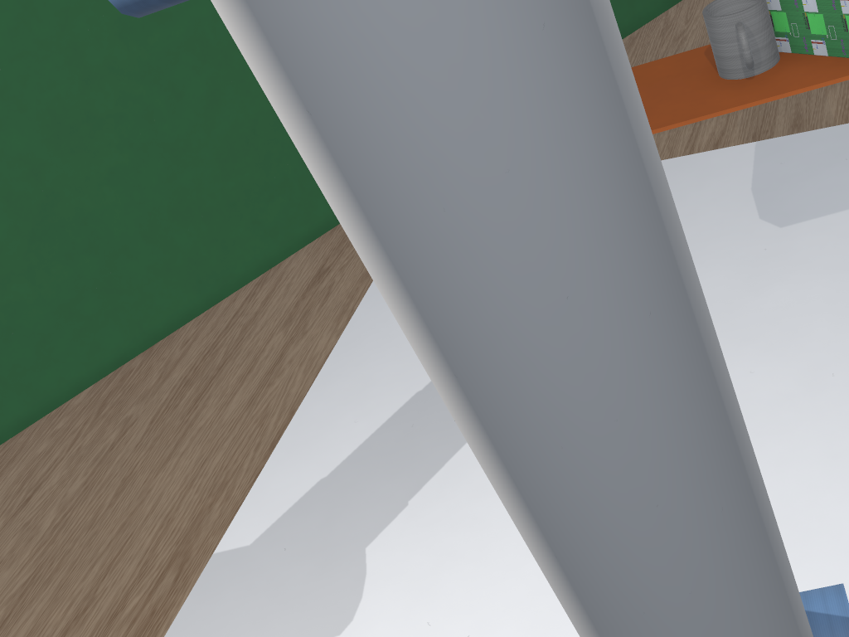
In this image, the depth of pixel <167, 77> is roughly 321.2 centimetres.
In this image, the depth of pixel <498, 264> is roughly 19.2 centimetres.
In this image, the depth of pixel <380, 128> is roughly 17.4 centimetres.
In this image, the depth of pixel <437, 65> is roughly 16.7 centimetres.
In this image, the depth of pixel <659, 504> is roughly 23.9 centimetres.
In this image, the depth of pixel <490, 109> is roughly 17.3 centimetres.
